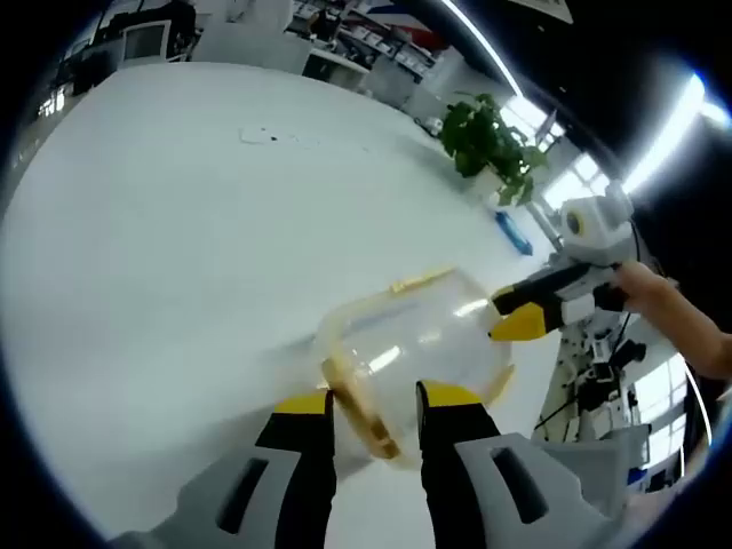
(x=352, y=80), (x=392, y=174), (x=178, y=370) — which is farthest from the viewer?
(x=352, y=80)

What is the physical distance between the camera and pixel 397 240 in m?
0.33

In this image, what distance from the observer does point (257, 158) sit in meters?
0.27

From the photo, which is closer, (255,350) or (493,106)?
(255,350)

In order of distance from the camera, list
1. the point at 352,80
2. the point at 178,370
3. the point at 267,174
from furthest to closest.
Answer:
the point at 352,80, the point at 267,174, the point at 178,370

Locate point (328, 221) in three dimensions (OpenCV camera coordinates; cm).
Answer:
(-5.3, -6.3, 27.8)

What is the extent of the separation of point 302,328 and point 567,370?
12.257 ft

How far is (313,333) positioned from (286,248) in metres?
0.09

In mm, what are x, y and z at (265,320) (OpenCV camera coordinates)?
(-84, 36, 175)

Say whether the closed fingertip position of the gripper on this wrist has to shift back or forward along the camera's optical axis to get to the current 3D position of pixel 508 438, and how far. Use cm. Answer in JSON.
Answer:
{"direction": "back", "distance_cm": 7.1}

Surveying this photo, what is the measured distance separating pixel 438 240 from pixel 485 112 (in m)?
0.43

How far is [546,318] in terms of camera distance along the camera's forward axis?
159mm

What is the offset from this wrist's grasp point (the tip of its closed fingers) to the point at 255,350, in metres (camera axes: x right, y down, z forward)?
(-0.084, 0.005, 0.033)

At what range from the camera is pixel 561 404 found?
6.044 feet

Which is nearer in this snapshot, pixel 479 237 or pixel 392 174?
pixel 392 174

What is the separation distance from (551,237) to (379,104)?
9.720ft

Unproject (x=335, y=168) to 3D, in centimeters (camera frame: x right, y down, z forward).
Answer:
(-6.0, -16.7, 35.4)

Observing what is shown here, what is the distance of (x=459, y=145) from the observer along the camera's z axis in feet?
2.00

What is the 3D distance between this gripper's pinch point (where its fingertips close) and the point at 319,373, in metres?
0.07

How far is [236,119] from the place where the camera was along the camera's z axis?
0.981 ft

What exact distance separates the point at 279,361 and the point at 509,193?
79.1cm

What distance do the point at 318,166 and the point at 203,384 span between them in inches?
12.57

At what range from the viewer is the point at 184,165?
7.90 inches

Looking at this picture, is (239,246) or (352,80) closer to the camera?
(239,246)

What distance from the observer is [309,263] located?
0.23 m

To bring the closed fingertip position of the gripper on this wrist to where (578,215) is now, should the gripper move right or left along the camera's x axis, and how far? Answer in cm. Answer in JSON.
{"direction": "right", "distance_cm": 19.8}

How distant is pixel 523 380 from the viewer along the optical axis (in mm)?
317
